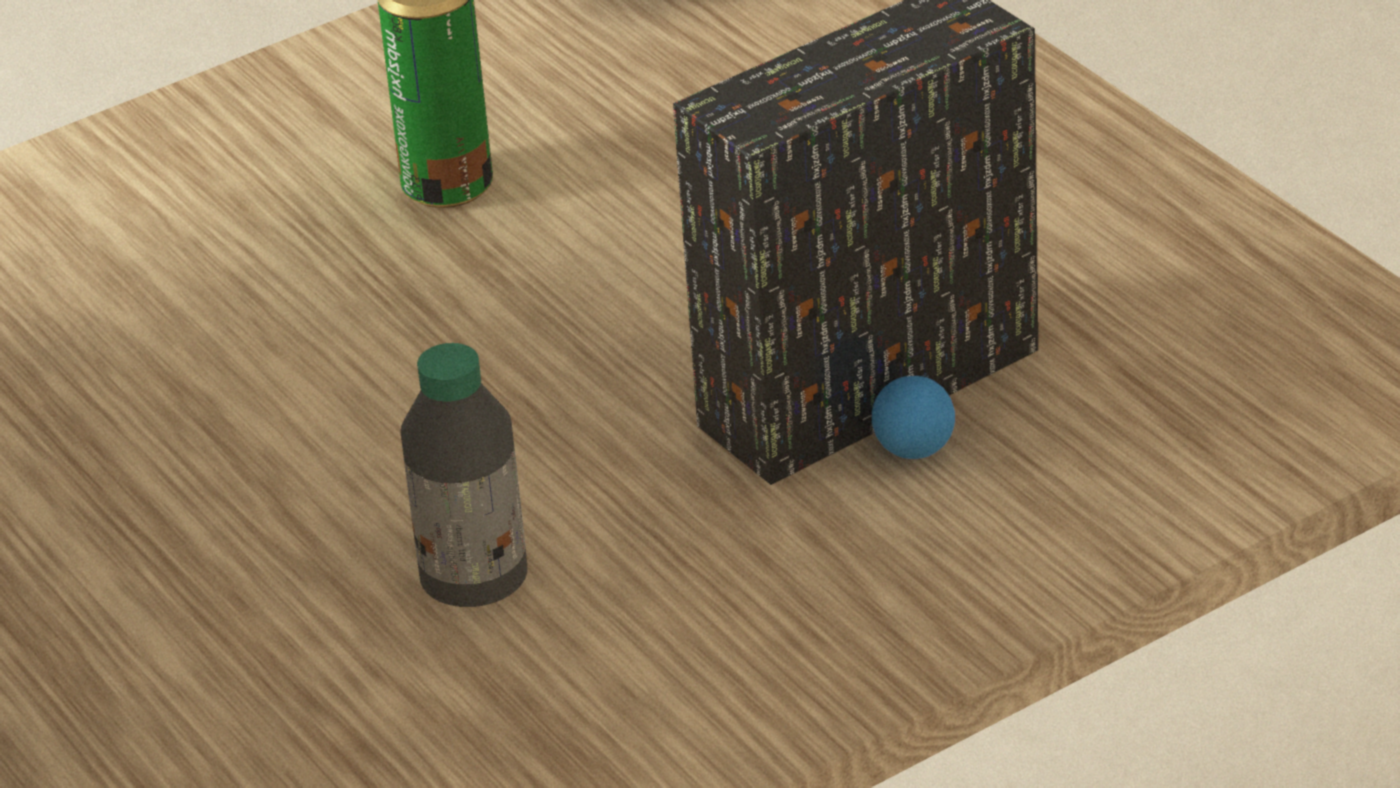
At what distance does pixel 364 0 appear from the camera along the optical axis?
12.686 ft

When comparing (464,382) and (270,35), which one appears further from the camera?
(270,35)

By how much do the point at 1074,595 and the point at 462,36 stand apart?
19.45 inches

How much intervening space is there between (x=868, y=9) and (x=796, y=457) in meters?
0.450

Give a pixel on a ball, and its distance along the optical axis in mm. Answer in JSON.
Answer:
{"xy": [913, 417], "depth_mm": 2043}

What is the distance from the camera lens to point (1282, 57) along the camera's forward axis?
369.1cm

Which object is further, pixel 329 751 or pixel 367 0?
pixel 367 0

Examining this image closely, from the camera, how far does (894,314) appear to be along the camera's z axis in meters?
2.054

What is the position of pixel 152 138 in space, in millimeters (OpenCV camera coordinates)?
(-321, -150, 2355)

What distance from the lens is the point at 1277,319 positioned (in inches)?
84.58

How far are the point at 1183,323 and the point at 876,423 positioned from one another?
0.658ft

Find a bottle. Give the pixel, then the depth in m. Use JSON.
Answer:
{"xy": [462, 483], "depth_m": 1.950}

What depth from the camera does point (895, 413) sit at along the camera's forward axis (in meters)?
2.045

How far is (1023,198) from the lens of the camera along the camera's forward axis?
2072mm

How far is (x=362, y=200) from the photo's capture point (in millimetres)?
2290

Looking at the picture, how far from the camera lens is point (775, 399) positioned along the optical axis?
203.1 cm

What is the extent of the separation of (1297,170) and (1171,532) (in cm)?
158.3

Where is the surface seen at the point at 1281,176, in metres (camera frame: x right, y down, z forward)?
(0.512, -0.192, 3.538)
